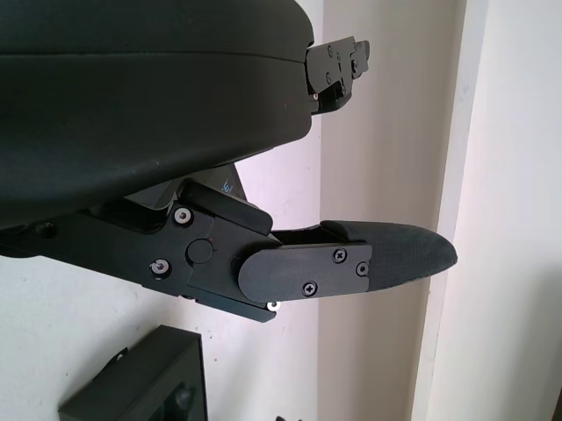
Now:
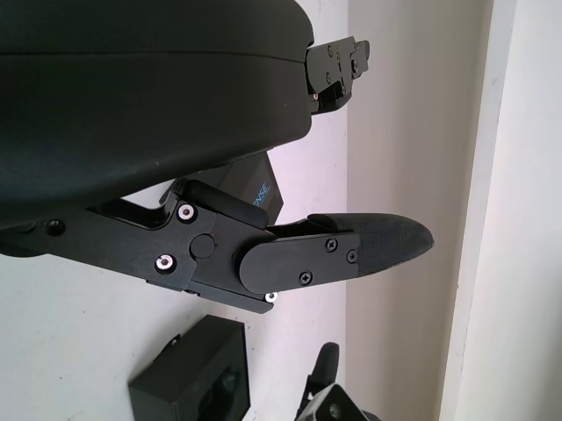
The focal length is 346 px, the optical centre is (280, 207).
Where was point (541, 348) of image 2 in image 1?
[508, 353]
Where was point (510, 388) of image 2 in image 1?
[478, 393]
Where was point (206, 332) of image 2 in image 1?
[157, 346]
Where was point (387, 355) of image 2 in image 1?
[359, 362]
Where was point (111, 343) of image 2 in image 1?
[37, 362]
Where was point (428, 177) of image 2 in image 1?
[401, 182]
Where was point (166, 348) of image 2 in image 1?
[109, 364]
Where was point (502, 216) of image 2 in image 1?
[473, 222]
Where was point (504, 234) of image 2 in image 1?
[474, 240]
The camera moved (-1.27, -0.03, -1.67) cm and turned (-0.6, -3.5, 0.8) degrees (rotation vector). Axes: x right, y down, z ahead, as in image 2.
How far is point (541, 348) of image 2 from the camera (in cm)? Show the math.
Same point in image 1: (508, 353)
Lens distortion: small
Corrected for the turn = (508, 353) rotated by (0.6, 3.5, -0.8) degrees = (541, 352)
Shift in y = 352 - 348 = 4 px, too small to triangulate
Depth by eye: about 55.9 cm
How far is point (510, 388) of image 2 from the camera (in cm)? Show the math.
Same point in image 1: (478, 393)
Lens distortion: small
Corrected for the turn = (478, 393) rotated by (0.6, 3.5, -0.8) degrees = (509, 392)
Shift in y = 392 - 388 = 4 px, too small to triangulate
Depth by eye: about 59.5 cm
